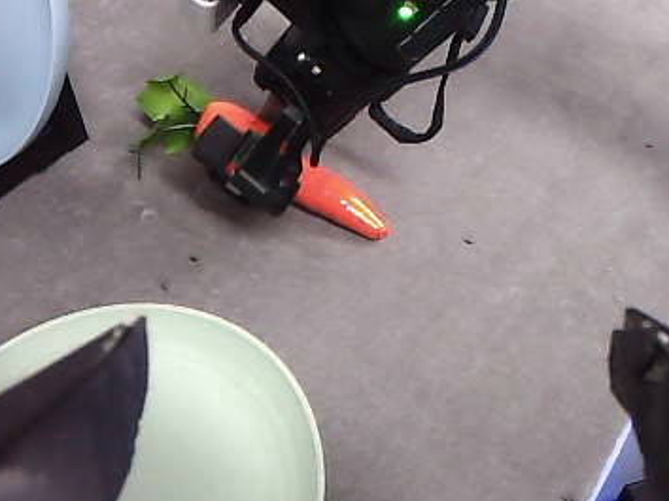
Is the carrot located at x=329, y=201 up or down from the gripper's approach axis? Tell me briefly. Shift down.
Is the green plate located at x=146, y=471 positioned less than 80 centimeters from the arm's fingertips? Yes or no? yes
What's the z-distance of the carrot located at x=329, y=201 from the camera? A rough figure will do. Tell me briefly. Estimated at 52 centimeters.
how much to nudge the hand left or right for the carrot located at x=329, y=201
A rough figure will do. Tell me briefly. That's 3 centimeters to the left.
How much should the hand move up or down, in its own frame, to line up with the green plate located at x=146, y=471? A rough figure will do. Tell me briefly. You'd move 21 centimeters down.
